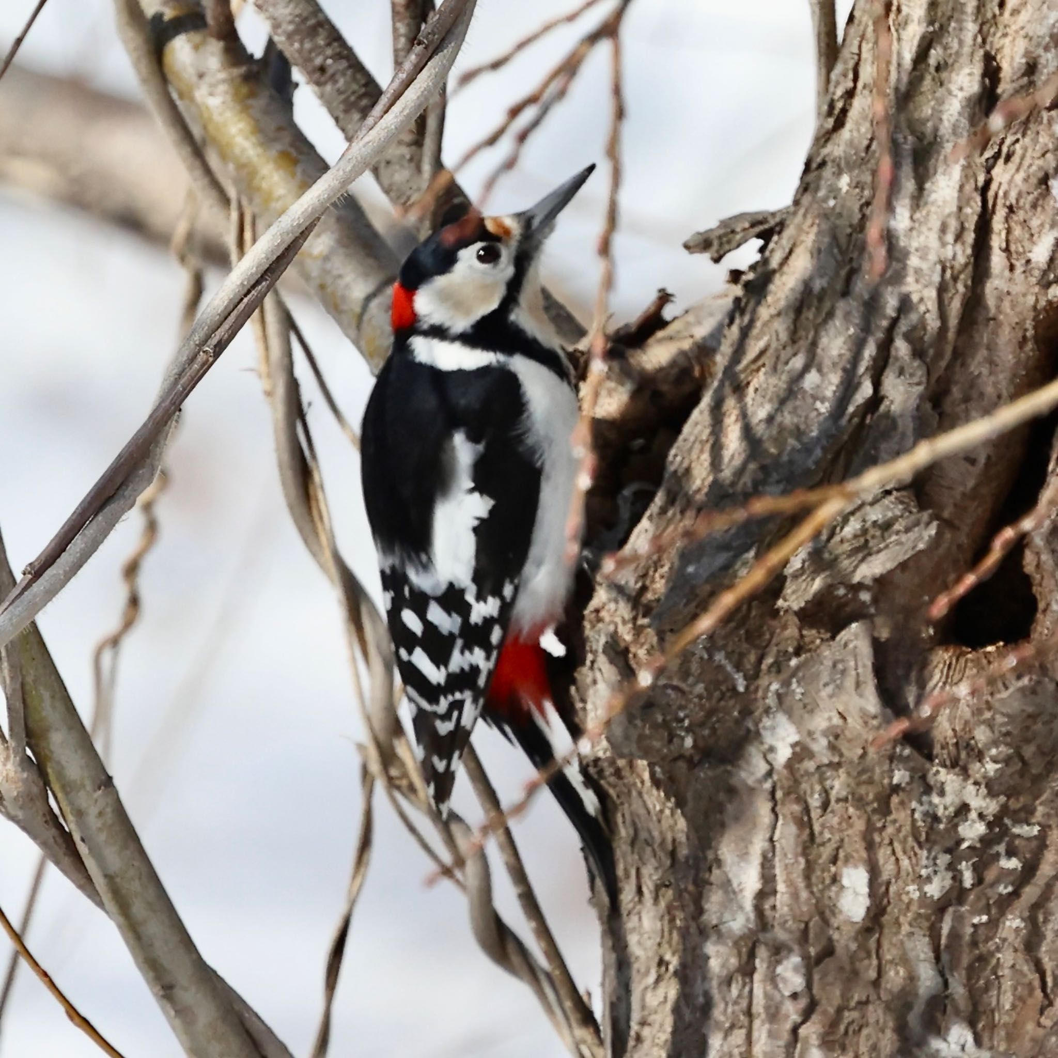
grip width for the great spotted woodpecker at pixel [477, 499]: 6 cm
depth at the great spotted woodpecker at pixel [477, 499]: 61 cm
